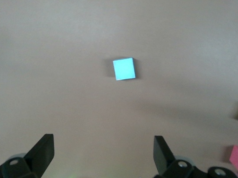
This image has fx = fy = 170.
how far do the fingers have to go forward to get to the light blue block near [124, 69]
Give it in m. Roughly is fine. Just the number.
0.36
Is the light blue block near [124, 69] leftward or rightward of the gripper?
right
